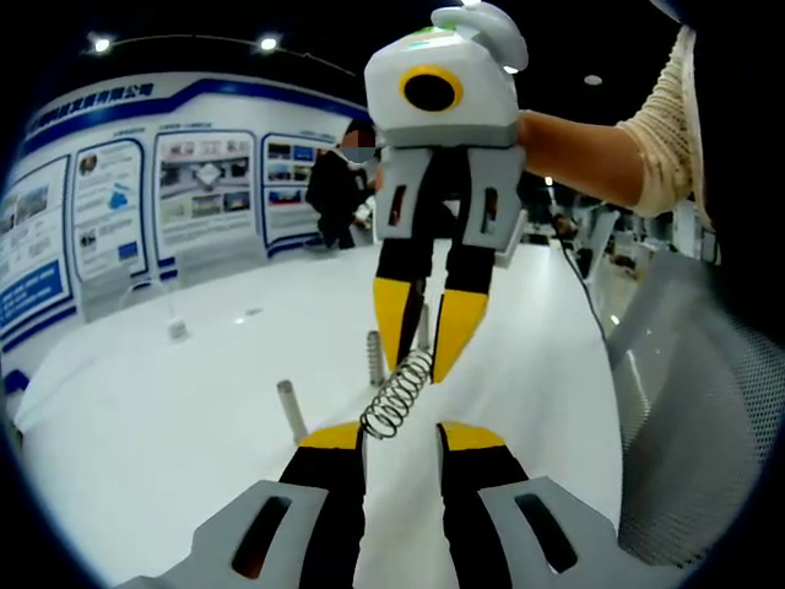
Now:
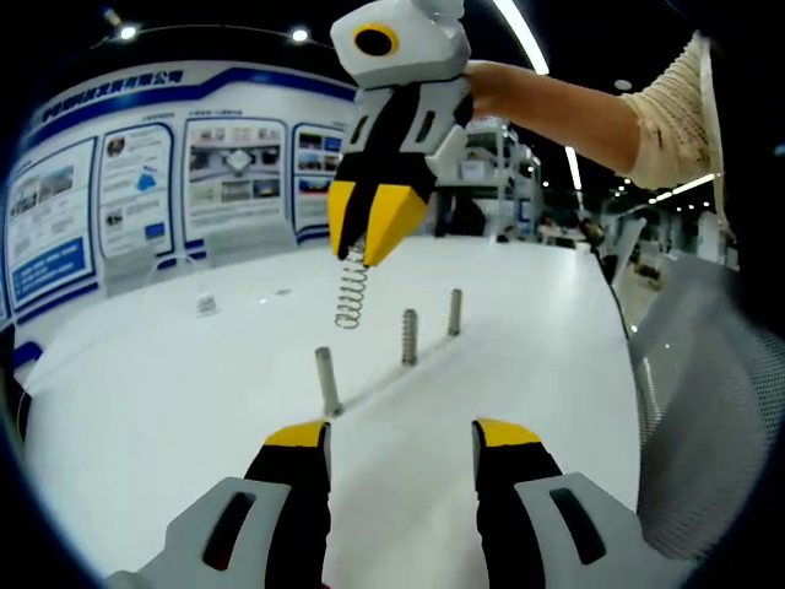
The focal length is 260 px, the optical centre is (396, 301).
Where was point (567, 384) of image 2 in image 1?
[541, 393]
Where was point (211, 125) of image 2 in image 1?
[181, 139]
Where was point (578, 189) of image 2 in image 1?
[549, 185]
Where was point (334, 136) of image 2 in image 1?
[302, 145]
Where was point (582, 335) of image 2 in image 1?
[556, 338]
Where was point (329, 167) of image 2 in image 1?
[298, 177]
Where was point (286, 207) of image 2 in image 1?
[256, 220]
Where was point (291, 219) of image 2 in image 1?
[262, 231]
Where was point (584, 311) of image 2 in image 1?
[558, 311]
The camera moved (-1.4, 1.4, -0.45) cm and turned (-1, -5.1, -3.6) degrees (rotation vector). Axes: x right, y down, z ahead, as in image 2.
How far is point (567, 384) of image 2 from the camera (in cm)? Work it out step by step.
In image 1: (541, 393)
Lens distortion: too large to triangulate
Depth by eye ≈ 21.2 cm
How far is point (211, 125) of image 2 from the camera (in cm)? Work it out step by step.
In image 1: (181, 139)
Lens distortion: too large to triangulate
Depth by eye ≈ 129.5 cm
